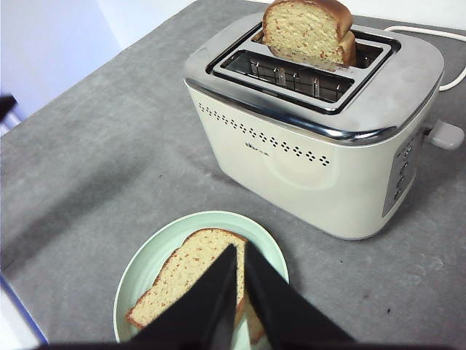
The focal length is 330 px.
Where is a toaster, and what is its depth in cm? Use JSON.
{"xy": [313, 161], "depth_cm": 30.0}
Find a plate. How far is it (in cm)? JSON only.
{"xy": [146, 263], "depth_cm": 41.7}
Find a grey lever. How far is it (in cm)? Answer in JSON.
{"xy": [445, 134], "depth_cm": 30.7}
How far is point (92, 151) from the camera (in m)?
0.613
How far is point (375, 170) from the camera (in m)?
0.283
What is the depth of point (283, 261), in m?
0.369
